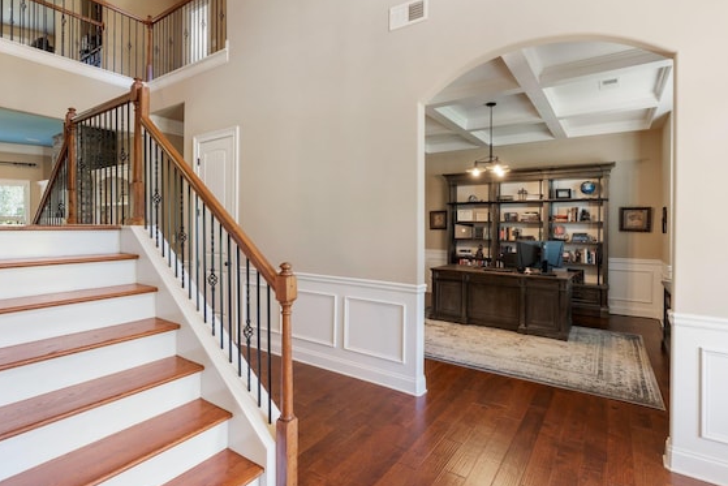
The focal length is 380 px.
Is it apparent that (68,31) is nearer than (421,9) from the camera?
No

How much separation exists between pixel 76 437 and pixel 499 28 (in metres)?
3.49

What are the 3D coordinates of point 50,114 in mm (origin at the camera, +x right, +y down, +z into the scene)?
(-4354, -1791, 5070)

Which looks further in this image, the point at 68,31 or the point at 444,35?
the point at 68,31

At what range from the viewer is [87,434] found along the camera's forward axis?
168cm

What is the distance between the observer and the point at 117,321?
222cm

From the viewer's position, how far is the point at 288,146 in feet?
12.9

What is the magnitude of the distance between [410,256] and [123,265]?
2.14m

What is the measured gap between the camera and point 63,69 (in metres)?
5.20

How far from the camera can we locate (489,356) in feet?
13.6

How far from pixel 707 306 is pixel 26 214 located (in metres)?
11.9

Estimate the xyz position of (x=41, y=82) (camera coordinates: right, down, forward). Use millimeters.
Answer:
(-4440, -2204, 5005)

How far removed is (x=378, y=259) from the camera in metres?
3.42

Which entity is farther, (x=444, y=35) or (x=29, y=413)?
(x=444, y=35)

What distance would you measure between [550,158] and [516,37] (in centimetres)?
481

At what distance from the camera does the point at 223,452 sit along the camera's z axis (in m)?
1.98

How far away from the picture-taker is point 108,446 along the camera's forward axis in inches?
66.2

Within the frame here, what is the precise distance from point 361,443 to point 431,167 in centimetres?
658

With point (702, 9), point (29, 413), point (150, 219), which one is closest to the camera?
point (29, 413)

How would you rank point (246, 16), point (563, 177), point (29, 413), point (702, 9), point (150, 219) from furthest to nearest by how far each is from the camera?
point (563, 177) → point (246, 16) → point (150, 219) → point (702, 9) → point (29, 413)

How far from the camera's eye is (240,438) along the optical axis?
6.45 ft

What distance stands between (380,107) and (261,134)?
1508 millimetres

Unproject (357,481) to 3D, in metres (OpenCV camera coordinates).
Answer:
(-0.04, 1.32, 2.17)
